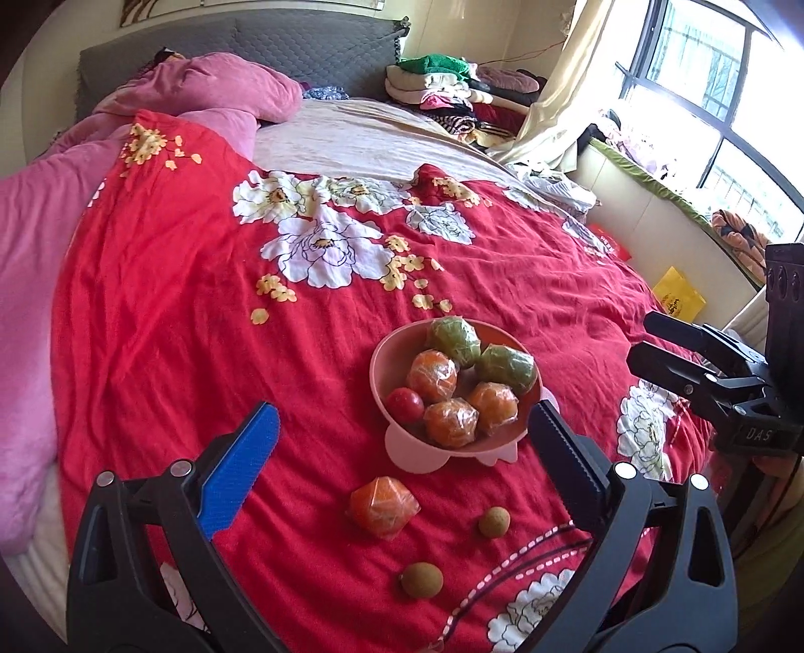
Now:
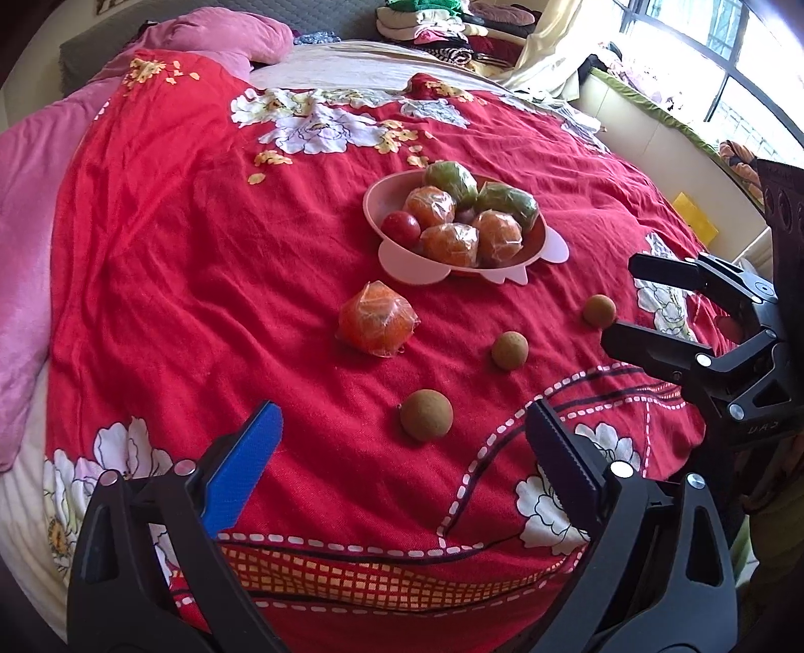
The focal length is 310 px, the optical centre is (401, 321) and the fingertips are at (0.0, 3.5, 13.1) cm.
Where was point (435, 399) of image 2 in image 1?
[430, 570]
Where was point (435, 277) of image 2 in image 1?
[435, 465]
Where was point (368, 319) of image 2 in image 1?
[379, 520]
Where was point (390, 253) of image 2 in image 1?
[395, 441]
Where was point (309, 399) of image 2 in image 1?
[329, 575]
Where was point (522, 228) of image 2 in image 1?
[519, 397]
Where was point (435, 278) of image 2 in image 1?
[436, 466]
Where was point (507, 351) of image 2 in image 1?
[492, 527]
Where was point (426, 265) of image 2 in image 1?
[428, 453]
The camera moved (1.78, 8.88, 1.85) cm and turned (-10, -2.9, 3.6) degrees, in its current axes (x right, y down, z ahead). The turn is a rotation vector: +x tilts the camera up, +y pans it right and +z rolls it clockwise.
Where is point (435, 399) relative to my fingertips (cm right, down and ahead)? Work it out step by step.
Match in image 1: (430, 570)
Lens distortion: too large to triangulate
Depth: about 15.0 cm
Right of the camera = (x - centre x) * depth / focal length = (435 - 401) * 15.0 / 310 = 1.6 cm
Down from the camera = (y - centre y) * depth / focal length = (399 - 321) * 15.0 / 310 = 3.8 cm
Offset = (right, down, depth) - fingertips = (1.6, 3.8, 15.0) - (0.0, 3.5, 13.1) = (1.6, 0.3, 1.9) cm
Between the fingers? no
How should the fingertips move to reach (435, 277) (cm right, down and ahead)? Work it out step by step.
Match in image 1: (435, 465)
Lens distortion: too large to triangulate
Depth: about 19.0 cm
Right of the camera = (x - centre x) * depth / focal length = (435 - 401) * 19.0 / 310 = 2.1 cm
Down from the camera = (y - centre y) * depth / focal length = (277 - 321) * 19.0 / 310 = -2.7 cm
Offset = (right, down, depth) - fingertips = (2.1, -2.7, 19.0) - (0.0, 3.5, 13.1) = (2.1, -6.2, 5.9) cm
Between the fingers? no
